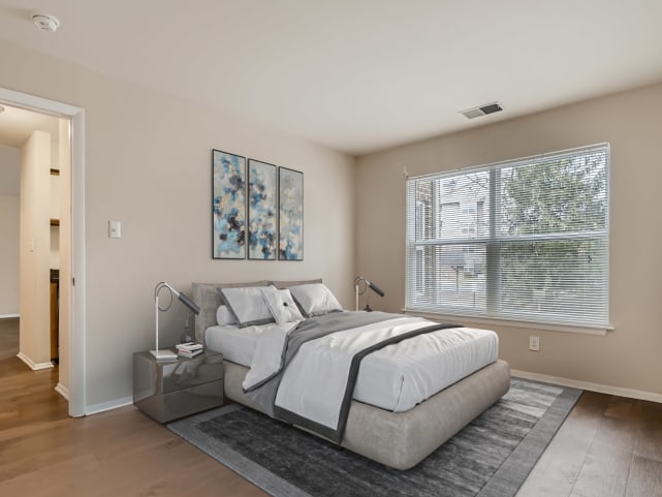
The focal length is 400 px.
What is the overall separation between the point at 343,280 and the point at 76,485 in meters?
3.74

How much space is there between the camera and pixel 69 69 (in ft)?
9.38

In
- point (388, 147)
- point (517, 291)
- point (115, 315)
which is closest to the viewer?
point (115, 315)

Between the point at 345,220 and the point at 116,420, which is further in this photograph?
the point at 345,220

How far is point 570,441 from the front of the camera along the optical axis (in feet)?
8.44

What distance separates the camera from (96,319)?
2912 millimetres

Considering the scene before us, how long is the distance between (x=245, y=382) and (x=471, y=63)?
2799mm

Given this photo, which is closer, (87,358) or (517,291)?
(87,358)

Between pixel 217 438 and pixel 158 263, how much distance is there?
1.58 meters

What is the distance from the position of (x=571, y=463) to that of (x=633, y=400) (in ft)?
5.17

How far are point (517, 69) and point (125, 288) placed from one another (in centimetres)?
347

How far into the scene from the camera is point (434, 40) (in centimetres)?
273

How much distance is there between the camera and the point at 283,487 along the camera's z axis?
6.27 feet

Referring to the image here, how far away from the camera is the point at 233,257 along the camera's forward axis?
3898 mm

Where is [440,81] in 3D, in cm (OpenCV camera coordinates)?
(86, -133, 332)

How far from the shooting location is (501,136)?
427 centimetres

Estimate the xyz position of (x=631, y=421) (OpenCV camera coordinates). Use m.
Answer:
(2.12, 1.23, 2.93)

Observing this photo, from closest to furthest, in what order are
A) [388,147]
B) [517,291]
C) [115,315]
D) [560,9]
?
1. [560,9]
2. [115,315]
3. [517,291]
4. [388,147]

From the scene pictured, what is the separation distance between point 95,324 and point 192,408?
98 cm

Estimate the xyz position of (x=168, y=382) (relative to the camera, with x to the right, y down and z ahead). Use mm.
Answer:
(-1131, 935, 2668)

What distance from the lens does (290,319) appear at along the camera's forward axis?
3.53 metres

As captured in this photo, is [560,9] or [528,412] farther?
[528,412]

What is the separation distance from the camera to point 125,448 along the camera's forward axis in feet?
7.53
